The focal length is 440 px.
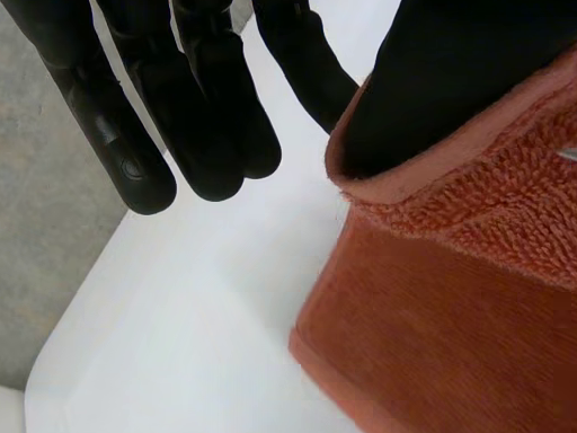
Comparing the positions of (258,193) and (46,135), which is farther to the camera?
(46,135)

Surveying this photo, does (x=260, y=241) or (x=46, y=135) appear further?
(x=46, y=135)

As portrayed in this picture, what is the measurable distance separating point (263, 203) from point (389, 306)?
0.503 ft

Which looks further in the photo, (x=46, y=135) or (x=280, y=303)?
(x=46, y=135)

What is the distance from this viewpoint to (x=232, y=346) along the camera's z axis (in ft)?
0.950

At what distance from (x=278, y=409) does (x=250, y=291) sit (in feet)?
0.270

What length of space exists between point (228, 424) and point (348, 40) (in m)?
0.321

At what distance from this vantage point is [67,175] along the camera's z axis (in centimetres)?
52.8

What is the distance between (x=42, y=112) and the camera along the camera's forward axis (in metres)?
0.496

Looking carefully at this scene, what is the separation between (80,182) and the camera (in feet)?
1.766

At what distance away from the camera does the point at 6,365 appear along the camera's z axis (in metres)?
0.551

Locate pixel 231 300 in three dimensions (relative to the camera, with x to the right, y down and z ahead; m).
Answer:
(-0.040, 0.059, 0.312)

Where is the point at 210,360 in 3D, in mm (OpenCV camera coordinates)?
(-52, 96, 295)

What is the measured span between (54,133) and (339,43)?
1.142 ft

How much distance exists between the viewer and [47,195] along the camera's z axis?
0.523 m

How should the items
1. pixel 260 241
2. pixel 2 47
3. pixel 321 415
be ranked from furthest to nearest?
pixel 2 47
pixel 260 241
pixel 321 415

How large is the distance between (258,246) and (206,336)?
0.240 feet

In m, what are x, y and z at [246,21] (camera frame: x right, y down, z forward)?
(-0.059, -0.269, 0.602)

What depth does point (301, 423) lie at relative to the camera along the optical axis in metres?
0.239

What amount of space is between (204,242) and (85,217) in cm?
26.3

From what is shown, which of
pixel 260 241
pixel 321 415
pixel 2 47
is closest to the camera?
pixel 321 415

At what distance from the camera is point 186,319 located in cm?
33.5

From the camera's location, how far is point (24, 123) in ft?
1.606
